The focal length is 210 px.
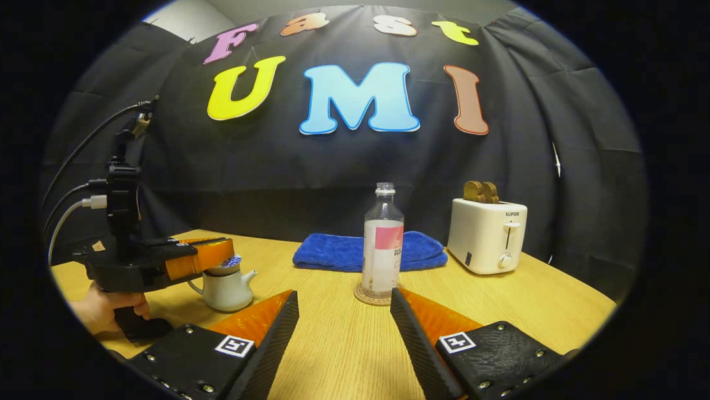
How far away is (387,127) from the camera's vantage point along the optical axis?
545 millimetres

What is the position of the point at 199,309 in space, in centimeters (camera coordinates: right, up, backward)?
(-22.7, -18.3, -18.7)

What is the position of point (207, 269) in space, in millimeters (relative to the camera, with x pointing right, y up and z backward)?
(-190, -102, -196)

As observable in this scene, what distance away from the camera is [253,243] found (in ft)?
1.752

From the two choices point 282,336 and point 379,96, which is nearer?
point 282,336

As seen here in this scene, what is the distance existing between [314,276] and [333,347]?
0.202 m

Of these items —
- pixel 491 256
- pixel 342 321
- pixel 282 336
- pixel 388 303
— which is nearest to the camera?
pixel 282 336

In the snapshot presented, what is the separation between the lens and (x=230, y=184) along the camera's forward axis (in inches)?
22.45

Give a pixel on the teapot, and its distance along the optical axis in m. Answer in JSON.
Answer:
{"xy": [226, 285], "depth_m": 0.202}

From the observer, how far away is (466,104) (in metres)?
0.536

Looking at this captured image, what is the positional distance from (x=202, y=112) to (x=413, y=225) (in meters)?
0.888

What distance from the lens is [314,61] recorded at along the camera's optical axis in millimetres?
535

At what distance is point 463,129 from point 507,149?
199 mm

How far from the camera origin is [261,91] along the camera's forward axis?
532mm

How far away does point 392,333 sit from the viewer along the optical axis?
198mm

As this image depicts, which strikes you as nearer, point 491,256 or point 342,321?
point 342,321

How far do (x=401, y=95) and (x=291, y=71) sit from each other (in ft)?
1.262

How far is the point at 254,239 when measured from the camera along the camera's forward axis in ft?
1.884
